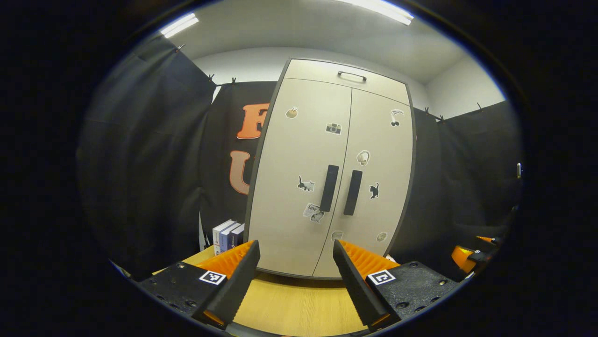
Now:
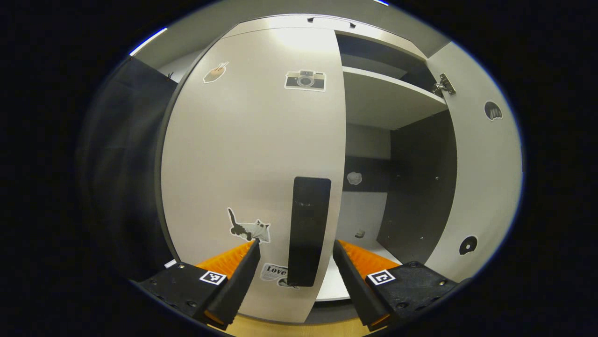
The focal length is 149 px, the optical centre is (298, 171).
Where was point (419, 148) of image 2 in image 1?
hidden
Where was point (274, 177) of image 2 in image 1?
[319, 165]
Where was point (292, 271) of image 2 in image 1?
[322, 201]
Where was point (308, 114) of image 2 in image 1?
[334, 144]
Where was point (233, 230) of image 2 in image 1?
[298, 185]
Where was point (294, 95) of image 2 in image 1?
[329, 135]
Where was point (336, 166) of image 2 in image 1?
[341, 163]
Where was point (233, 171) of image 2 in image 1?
[304, 161]
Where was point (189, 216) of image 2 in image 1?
[275, 180]
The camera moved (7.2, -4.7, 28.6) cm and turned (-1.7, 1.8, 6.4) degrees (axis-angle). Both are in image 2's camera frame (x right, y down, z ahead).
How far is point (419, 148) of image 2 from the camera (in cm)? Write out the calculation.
Same point in image 1: hidden, so can't triangulate
Depth by eye ≈ 28.0 cm
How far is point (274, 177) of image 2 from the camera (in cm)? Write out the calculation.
Same point in image 1: (319, 165)
Lens distortion: small
Corrected for the turn = (319, 165) rotated by (1.7, -1.8, -6.4) degrees = (313, 159)
Disparity in x = 313 − 274 = 39 px
Pixels from centre = 313 − 298 = 15 px
Depth = (focal length × move right − pixels from centre × move ahead) / disparity = (149 × 7.2 − 15 × 28.6) / 39 = (1072.8 − 429) / 39 = 643.8 / 39 = 16.5 cm
